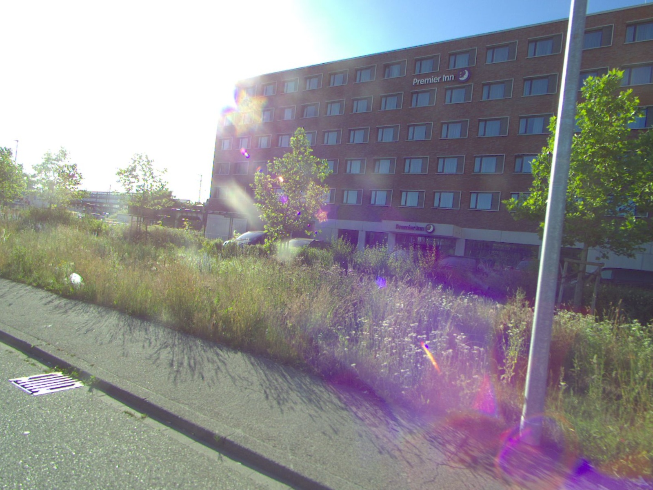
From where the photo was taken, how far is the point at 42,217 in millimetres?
25063

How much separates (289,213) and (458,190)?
909 inches

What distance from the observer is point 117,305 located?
23.0 feet

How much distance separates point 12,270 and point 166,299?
207 inches

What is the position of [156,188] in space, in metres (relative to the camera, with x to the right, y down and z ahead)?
(-9.06, -2.88, 21.75)

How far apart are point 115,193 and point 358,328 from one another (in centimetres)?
1946

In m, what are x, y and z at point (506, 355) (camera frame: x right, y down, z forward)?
(2.81, 1.66, 6.20)

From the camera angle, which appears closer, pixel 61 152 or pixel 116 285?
pixel 116 285

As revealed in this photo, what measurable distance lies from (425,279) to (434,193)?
25431mm

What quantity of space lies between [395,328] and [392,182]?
34.8 m

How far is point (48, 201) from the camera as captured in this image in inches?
1023

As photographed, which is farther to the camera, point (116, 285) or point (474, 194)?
point (474, 194)

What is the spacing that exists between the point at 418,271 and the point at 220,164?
4399cm

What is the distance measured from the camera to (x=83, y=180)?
90.9ft

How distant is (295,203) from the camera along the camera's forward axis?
1540 cm

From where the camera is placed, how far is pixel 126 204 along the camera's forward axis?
70.0 feet

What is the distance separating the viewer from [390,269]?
545 inches

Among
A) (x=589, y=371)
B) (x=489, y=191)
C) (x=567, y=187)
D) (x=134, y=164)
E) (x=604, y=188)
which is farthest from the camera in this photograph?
(x=489, y=191)

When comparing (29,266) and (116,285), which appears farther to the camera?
(29,266)

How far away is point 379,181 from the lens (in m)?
39.4

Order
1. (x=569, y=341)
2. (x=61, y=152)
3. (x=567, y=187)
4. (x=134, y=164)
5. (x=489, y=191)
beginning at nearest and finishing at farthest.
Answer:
(x=567, y=187) < (x=569, y=341) < (x=134, y=164) < (x=61, y=152) < (x=489, y=191)

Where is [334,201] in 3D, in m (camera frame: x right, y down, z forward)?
(0.88, -4.31, 42.06)

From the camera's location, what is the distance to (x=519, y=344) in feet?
17.7
